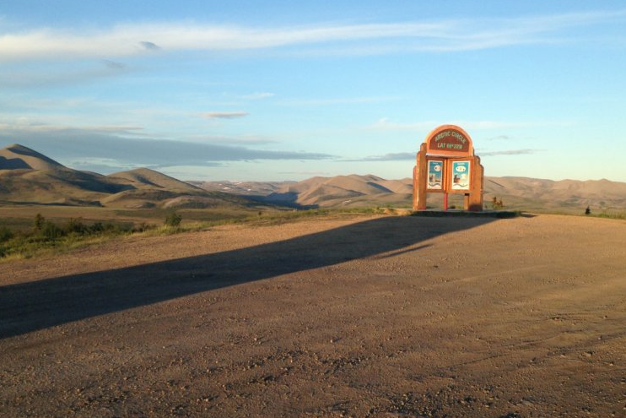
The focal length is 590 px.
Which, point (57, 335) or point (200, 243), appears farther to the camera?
point (200, 243)

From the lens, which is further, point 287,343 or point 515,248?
point 515,248

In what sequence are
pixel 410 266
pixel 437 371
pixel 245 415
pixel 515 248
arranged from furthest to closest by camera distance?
pixel 515 248 → pixel 410 266 → pixel 437 371 → pixel 245 415

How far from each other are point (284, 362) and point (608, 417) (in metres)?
3.13

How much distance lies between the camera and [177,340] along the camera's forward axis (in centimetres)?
736

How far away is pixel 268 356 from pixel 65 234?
24.3 meters

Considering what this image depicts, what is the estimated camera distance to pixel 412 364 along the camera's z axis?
6292 mm

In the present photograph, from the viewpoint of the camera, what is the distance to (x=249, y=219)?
85.8 ft

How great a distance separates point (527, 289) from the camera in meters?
10.4

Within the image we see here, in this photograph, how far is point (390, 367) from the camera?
6.21 meters

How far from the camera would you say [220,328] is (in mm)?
7890

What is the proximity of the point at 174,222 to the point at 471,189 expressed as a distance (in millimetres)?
15295

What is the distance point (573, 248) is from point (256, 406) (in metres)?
12.9

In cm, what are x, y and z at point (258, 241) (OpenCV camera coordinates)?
(-171, 103, 1834)

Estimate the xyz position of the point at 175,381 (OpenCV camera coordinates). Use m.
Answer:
(-1.37, 1.72, 5.86)

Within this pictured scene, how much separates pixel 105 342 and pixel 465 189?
73.4ft

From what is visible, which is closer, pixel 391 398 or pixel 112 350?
pixel 391 398

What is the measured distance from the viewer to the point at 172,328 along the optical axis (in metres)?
8.02

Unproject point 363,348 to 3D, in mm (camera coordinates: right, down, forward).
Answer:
(589, 1634, 6908)

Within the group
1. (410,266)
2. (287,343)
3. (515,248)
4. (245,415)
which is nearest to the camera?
(245,415)

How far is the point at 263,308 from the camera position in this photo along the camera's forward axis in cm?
912

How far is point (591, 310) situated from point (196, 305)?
6.03 metres

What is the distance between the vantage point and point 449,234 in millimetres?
19193
